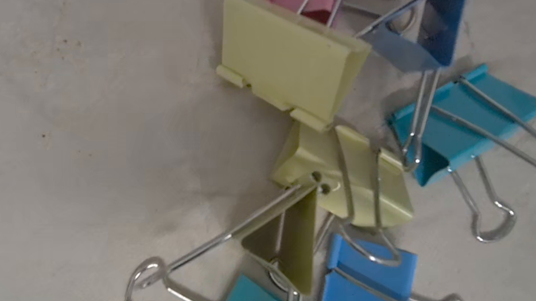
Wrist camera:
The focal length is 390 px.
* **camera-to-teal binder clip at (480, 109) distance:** 16.5 centimetres
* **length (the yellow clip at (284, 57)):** 5.2 centimetres
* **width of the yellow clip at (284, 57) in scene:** 3.3 centimetres
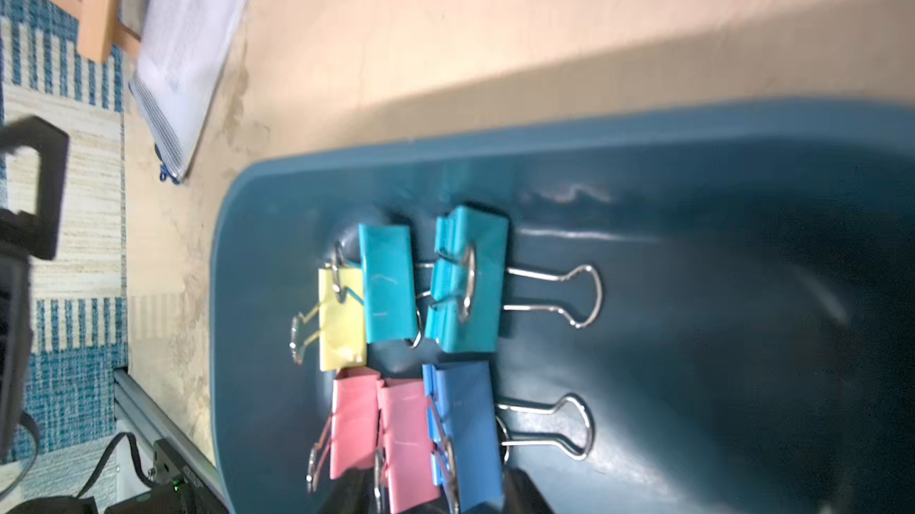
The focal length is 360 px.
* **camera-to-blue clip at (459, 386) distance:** 14.5 centimetres
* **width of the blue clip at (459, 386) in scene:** 2.6 centimetres
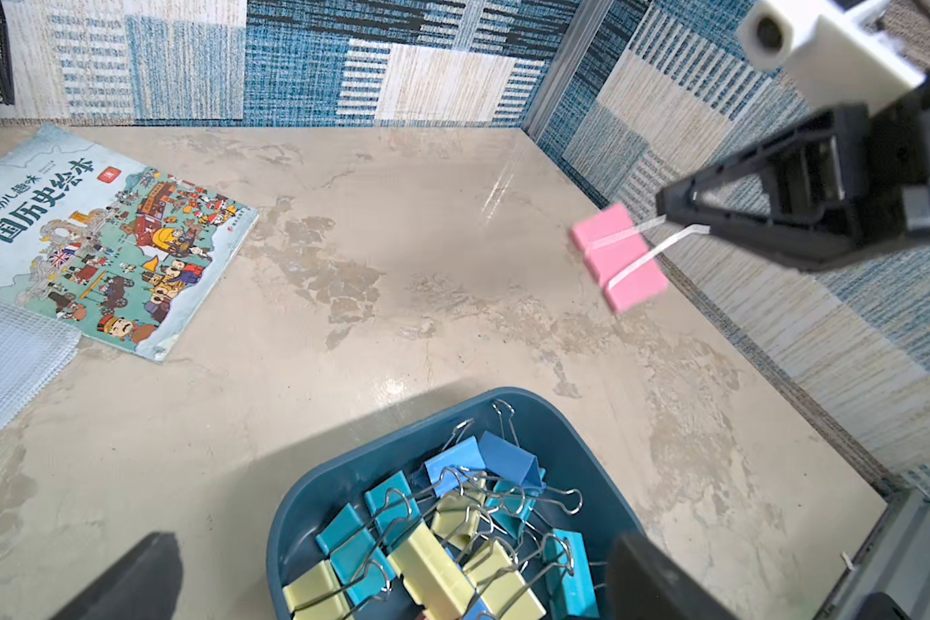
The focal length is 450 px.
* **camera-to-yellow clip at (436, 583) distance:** 27.6 centimetres
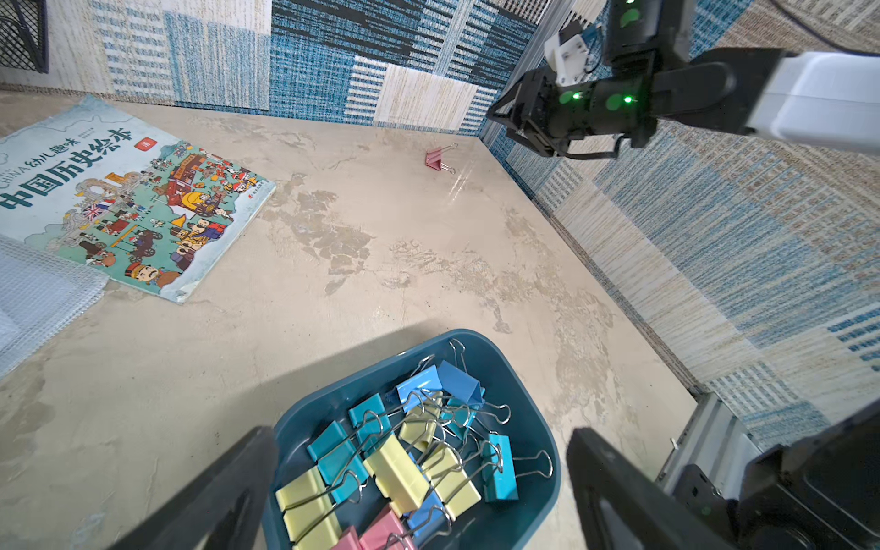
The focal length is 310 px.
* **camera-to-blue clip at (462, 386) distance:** 31.7 centimetres
